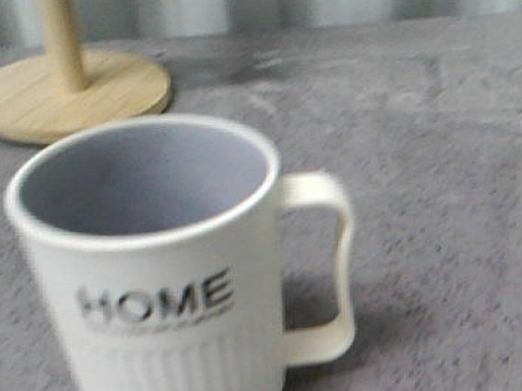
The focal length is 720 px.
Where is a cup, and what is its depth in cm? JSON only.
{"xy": [143, 218], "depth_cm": 27.4}
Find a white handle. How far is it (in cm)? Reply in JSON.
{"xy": [313, 344], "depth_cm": 29.3}
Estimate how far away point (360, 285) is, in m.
0.34
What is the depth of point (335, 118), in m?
0.49
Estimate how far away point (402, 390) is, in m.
0.29
